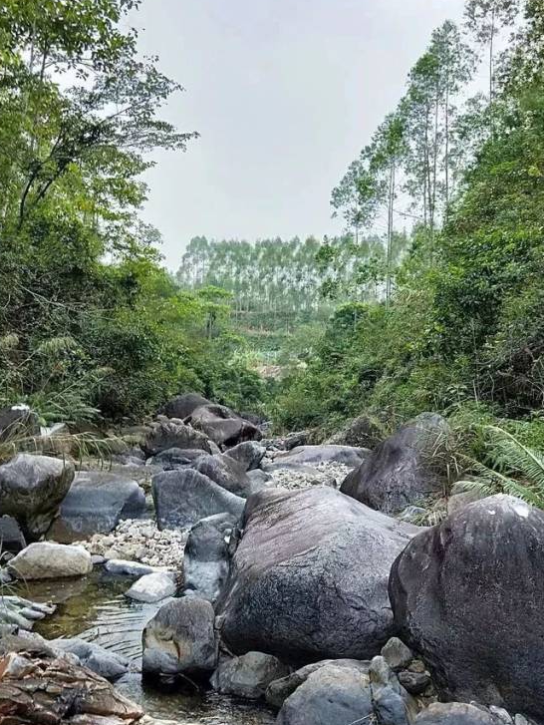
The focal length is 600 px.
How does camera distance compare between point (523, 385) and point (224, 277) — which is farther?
point (224, 277)

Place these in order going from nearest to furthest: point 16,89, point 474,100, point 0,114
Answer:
point 0,114
point 16,89
point 474,100

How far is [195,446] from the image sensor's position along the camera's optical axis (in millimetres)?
14569

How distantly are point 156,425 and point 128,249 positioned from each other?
5825mm

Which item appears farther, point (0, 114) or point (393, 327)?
point (393, 327)

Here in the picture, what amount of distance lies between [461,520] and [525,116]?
18977mm

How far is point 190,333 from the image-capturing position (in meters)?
28.7

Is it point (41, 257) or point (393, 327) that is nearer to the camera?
point (41, 257)

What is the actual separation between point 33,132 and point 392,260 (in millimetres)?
20224

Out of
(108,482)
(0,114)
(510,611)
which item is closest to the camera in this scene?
(510,611)

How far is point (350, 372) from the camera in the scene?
19403 millimetres

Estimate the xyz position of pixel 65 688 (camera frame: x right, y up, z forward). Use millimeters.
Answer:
(-950, -1498, 2754)

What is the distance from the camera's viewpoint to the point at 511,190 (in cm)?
1530

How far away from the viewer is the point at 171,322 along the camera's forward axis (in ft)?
79.9

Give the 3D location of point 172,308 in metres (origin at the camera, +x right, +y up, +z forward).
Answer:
(-3.86, 2.09, 23.66)

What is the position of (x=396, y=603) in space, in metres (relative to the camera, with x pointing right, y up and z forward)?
(0.68, -1.33, 3.25)

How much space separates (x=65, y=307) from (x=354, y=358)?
10228 mm

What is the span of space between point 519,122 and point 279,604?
67.2 ft

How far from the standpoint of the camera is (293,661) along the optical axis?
3.63 m

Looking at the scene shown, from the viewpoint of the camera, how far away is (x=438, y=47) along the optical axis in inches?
966

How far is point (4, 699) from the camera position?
253 cm

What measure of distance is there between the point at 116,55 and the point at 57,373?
8007 mm

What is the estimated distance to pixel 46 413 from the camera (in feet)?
30.1
